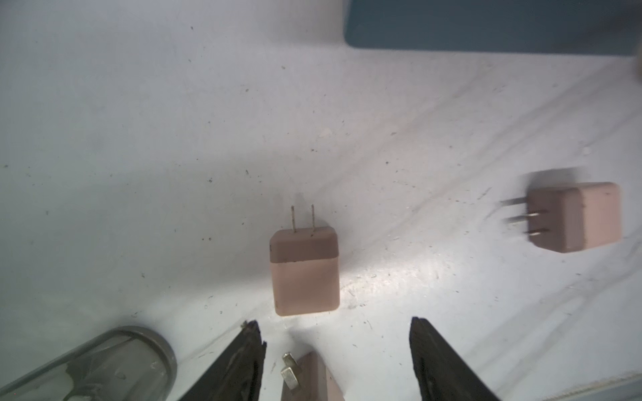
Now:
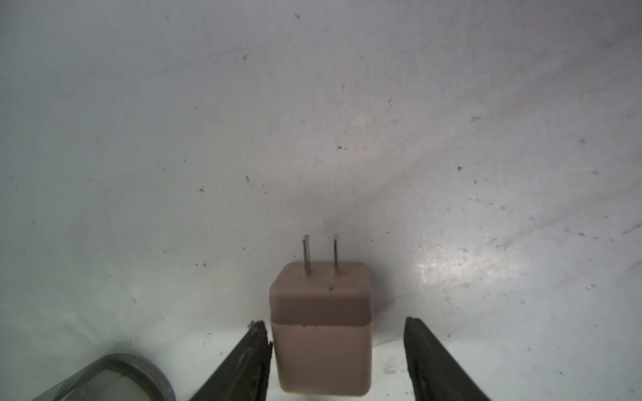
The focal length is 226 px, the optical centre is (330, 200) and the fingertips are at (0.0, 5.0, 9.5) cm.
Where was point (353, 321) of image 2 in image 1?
[327, 255]
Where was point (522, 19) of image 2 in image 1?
[413, 80]
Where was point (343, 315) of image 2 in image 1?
[320, 252]
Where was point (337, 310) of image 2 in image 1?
[315, 249]
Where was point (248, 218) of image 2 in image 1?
[246, 200]
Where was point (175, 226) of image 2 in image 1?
[186, 210]
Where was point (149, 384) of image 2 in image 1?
[155, 346]
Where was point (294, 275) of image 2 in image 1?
[285, 233]
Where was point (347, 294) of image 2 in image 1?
[323, 237]
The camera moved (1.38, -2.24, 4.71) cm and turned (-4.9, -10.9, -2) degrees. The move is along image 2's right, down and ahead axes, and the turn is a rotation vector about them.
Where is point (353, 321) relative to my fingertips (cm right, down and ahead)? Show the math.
Same point in image 1: (327, 255)
Lens distortion: small
With the camera's turn undone = (327, 255) rotated by (4.9, 10.9, 2) degrees = (369, 236)
Parallax in y = 236 - 321 = -85 px
Pixels from centre = 236 - 200 = 36 px
Depth = (focal length × move down - pixels from centre × move ahead) / parallax = (226 × (-2.24) - 36 × 4.71) / (-85) = (-506.24 - 169.56) / (-85) = -675.8 / (-85) = 8.0 cm
Right of the camera ≈ 0.8 cm
Down from the camera ≈ 4.0 cm
From the fingertips = (right, down, depth) - fingertips = (0.8, 4.0, 8.0) - (0.0, 5.0, 9.5) = (0.8, -1.0, -1.5) cm
Between the fingers? maybe
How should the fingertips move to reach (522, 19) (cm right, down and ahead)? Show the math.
Same point in image 1: (413, 80)
Lens distortion: small
With the camera's turn undone = (413, 80) rotated by (4.9, 10.9, 2) degrees = (478, 44)
Parallax in x = 478 - 522 = -44 px
Pixels from centre = 478 - 330 = 148 px
Depth = (focal length × move right - pixels from centre × move ahead) / parallax = (226 × 1.38 - 148 × 4.71) / (-44) = (311.88 - 697.08) / (-44) = -385.2 / (-44) = 8.8 cm
Right of the camera ≈ 7.5 cm
Down from the camera ≈ -6.6 cm
From the fingertips = (right, down, depth) - fingertips = (7.5, -6.6, 8.8) - (0.0, 5.0, 9.5) = (7.5, -11.6, -0.7) cm
Between the fingers? no
